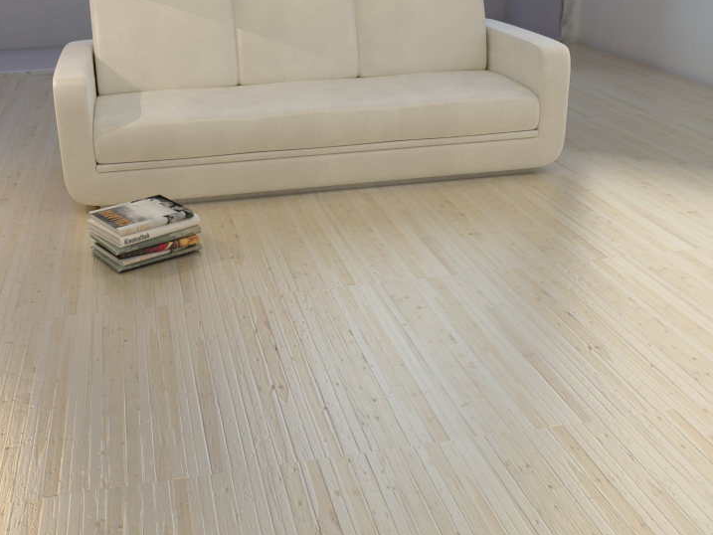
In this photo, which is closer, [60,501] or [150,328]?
[60,501]

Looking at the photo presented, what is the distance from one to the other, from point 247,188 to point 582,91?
2720 mm

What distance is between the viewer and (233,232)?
3.35m

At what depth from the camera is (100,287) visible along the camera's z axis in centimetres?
289

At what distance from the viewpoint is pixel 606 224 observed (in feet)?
11.2

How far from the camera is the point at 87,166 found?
3.45m

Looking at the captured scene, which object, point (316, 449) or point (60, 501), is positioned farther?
point (316, 449)

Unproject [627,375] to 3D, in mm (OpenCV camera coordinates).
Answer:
(713, 282, 2392)

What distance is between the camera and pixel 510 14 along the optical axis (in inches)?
274

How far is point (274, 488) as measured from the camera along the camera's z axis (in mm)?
1943

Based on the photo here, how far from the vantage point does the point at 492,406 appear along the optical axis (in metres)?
2.25

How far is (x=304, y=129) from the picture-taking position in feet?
11.8

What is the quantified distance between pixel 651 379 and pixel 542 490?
1.95 ft

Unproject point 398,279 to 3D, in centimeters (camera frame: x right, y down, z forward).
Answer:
(14, 4, 295)

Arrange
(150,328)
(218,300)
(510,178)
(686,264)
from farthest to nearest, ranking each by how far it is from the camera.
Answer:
(510,178) > (686,264) > (218,300) > (150,328)

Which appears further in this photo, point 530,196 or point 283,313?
point 530,196

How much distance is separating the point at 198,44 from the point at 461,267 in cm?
173

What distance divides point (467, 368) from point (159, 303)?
3.30 feet

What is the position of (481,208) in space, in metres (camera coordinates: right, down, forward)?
(0.50, -0.24, 3.58)

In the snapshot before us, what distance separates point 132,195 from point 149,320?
1.03 meters

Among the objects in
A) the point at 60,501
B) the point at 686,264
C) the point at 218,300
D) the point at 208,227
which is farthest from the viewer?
the point at 208,227

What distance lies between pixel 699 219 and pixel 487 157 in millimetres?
898

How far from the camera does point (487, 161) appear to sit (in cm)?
389
